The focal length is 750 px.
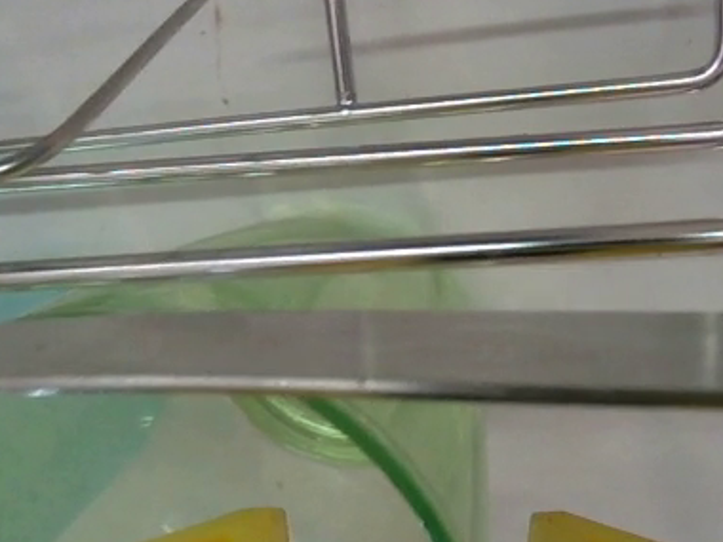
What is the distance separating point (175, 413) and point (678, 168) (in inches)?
5.26

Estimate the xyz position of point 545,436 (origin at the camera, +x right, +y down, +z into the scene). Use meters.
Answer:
(0.043, 0.039, 0.174)

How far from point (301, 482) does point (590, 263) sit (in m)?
0.093

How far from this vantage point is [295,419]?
0.188 meters

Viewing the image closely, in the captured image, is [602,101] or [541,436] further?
[541,436]

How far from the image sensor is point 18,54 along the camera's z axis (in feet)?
0.566

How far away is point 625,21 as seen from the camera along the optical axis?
5.54 inches

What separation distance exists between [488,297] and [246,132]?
0.213ft

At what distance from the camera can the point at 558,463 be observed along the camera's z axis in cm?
17.5

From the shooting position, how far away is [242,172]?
171 mm

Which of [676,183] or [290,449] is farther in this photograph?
[290,449]

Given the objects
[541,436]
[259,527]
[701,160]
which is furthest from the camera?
[541,436]

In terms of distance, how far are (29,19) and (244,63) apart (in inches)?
2.01

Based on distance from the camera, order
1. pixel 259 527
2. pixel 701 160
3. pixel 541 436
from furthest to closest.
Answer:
pixel 541 436 > pixel 701 160 > pixel 259 527

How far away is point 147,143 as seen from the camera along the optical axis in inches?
6.80

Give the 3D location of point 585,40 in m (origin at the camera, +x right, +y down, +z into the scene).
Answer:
(0.044, -0.045, 0.144)

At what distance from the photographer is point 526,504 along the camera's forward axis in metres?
0.181

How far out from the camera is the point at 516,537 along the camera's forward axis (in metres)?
0.185

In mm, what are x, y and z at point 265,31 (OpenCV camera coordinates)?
(-20, -50, 157)

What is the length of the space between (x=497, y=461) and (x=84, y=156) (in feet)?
0.400

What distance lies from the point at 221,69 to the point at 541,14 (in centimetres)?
6.8

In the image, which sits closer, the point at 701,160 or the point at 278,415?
the point at 701,160

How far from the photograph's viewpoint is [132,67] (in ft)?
0.536
